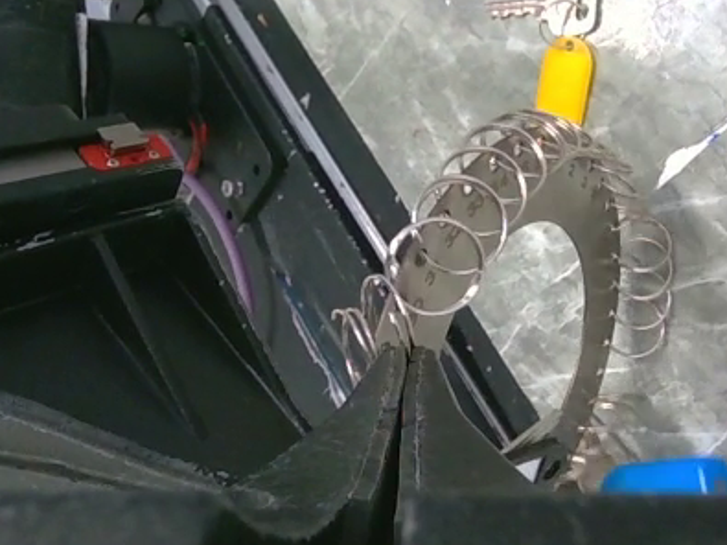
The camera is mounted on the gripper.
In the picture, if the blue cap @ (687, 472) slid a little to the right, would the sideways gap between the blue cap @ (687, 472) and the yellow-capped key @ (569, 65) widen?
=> yes
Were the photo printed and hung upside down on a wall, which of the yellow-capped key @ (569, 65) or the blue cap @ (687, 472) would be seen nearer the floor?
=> the yellow-capped key
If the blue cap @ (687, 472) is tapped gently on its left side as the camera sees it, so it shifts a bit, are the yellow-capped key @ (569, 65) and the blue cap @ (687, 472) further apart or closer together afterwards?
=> further apart
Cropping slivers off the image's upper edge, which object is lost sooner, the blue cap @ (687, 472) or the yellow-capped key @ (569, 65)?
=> the yellow-capped key
